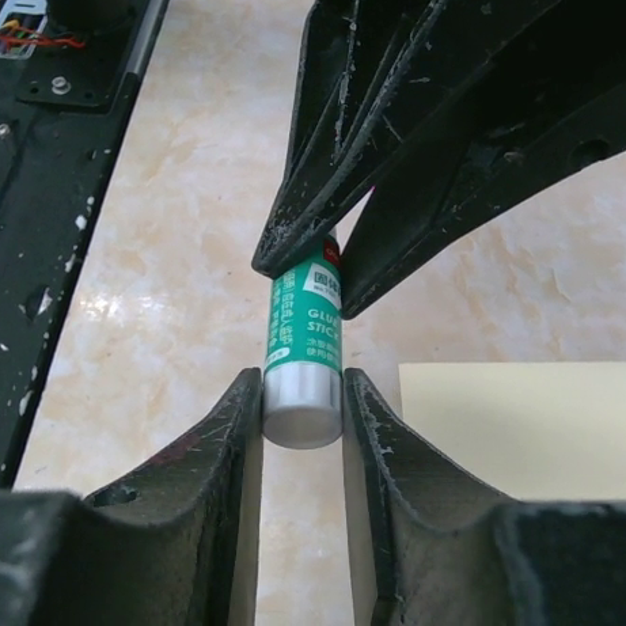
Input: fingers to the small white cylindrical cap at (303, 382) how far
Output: Estimated at 0.6 inches.
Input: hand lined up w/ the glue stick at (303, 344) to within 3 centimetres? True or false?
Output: True
